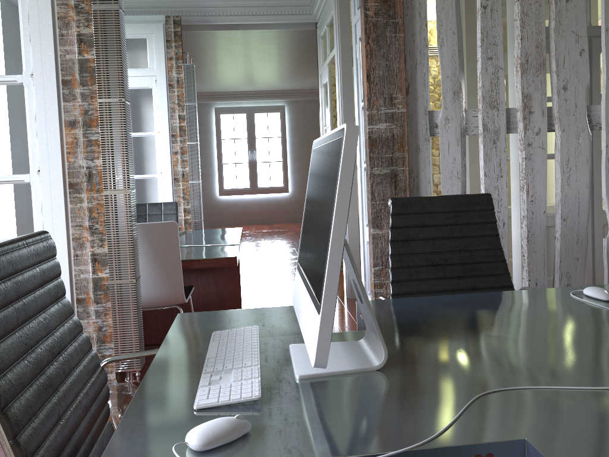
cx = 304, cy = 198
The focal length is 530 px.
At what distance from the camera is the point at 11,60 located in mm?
2289

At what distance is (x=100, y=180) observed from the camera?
2311 mm

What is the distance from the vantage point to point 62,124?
2.31m

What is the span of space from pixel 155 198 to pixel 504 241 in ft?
13.7

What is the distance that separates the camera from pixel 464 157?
2430 mm

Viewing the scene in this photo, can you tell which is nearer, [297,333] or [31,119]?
[297,333]

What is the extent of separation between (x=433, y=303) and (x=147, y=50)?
4.63m

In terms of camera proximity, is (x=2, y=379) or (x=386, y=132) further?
(x=386, y=132)

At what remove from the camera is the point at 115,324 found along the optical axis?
232 cm

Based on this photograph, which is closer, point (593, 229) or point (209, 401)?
point (209, 401)

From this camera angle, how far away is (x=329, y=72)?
17.2 feet

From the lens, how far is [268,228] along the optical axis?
10.9 meters

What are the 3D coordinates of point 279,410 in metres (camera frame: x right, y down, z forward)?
(-0.04, 0.36, 0.90)

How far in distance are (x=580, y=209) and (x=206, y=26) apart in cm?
467

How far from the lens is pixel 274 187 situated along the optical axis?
11962 millimetres

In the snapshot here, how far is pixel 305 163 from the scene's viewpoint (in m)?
12.1

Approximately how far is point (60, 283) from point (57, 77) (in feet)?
4.34

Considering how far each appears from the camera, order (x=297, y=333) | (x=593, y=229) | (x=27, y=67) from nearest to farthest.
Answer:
1. (x=297, y=333)
2. (x=27, y=67)
3. (x=593, y=229)

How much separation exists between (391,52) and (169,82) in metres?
3.55

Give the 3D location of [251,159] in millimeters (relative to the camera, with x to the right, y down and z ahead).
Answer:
(-1200, -885, 11868)

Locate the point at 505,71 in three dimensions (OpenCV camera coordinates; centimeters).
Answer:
(186, -118, 487)

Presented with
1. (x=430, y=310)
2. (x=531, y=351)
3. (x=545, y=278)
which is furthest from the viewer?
(x=545, y=278)

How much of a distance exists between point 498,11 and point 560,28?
0.31m
